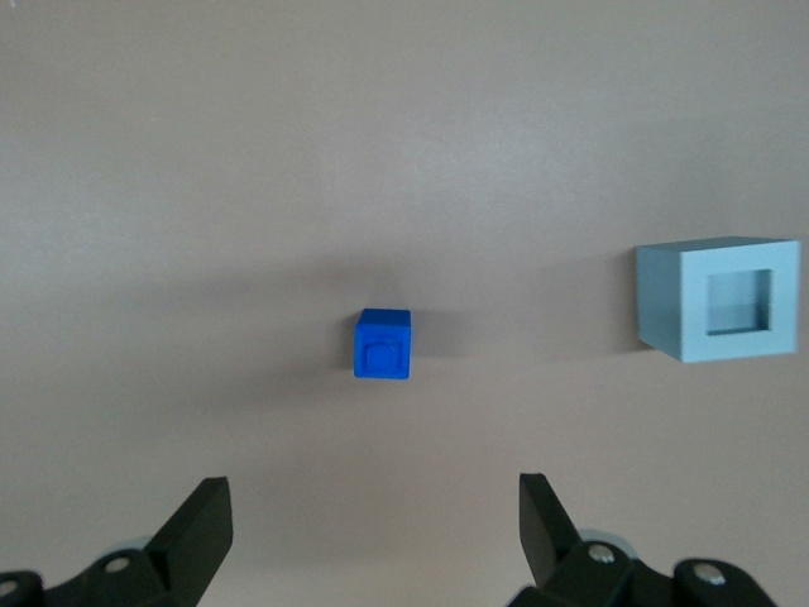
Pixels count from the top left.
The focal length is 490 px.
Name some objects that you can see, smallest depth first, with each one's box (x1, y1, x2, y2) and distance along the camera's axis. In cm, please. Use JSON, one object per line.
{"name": "light blue hollow box", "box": [636, 236, 800, 363], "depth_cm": 39.2}
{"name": "blue cube", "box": [354, 309, 412, 379], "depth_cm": 39.3}

